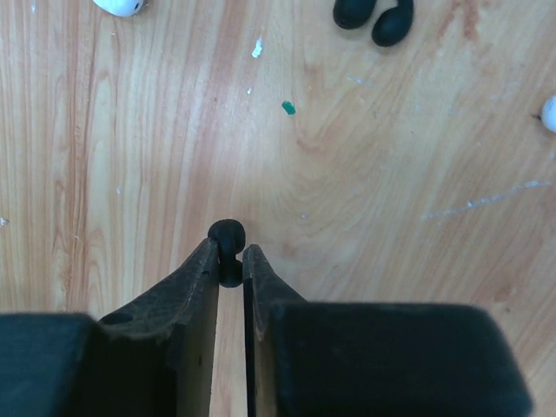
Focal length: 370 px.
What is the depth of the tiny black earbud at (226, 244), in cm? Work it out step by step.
True span ≈ 2.8 cm
Endpoints: (226, 219), (226, 287)
Apparent span = 287 - 219 = 68 px
Depth = focal length × true span / apparent span = 370 × 2.8 / 68 = 15.2 cm
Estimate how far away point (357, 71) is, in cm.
13.6
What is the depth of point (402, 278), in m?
0.16
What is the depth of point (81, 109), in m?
0.17
